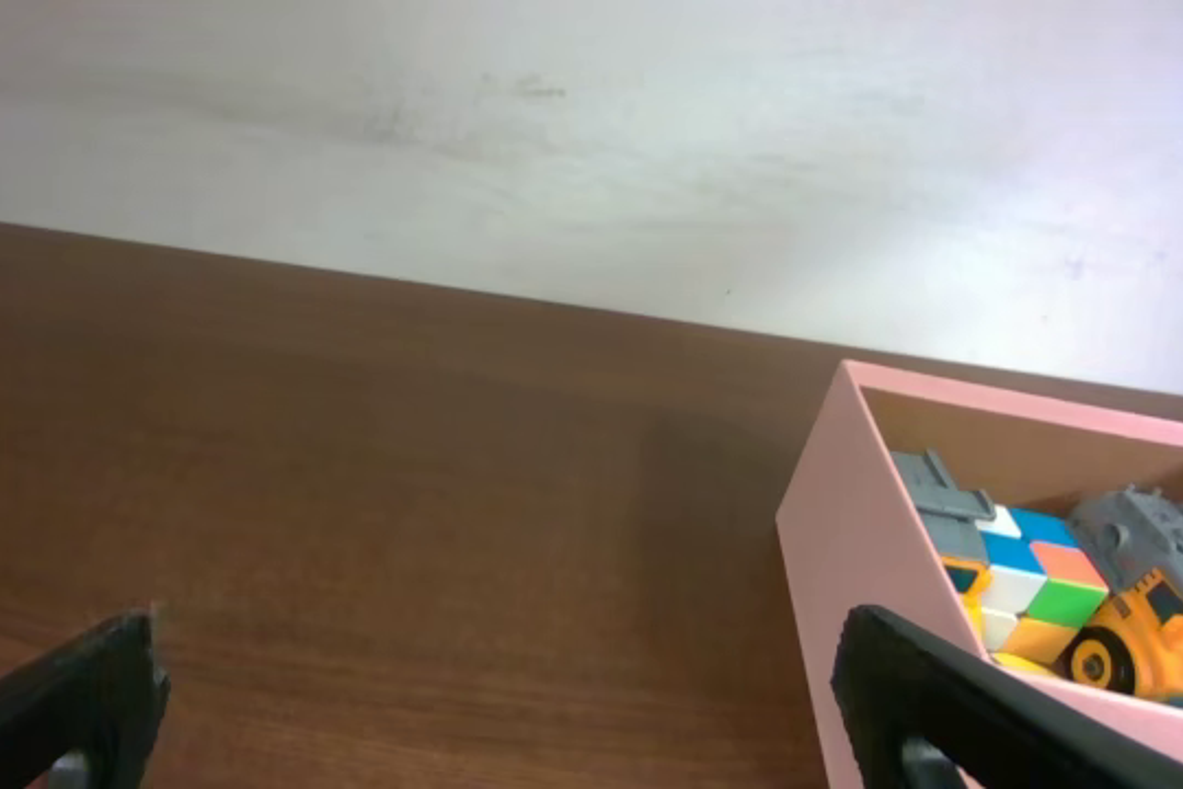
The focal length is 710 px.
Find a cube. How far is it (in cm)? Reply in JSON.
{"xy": [1017, 573], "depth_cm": 30.5}
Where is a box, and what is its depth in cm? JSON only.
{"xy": [1046, 450], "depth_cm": 34.5}
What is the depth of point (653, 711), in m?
0.28
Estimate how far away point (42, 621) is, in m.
0.28
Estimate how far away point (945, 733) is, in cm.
7.3
